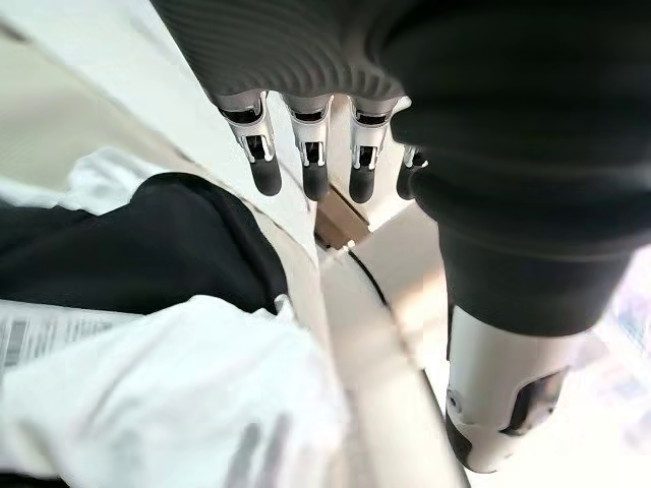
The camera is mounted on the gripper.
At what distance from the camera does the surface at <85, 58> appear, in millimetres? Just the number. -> 415
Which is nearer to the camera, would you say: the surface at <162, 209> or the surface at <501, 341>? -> surface at <501, 341>
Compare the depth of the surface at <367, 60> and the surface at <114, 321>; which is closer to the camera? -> surface at <367, 60>
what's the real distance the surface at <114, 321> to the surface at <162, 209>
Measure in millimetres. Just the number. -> 90
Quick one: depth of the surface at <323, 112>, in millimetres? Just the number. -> 135
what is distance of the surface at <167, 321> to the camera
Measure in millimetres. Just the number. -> 220
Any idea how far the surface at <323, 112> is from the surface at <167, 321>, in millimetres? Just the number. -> 175
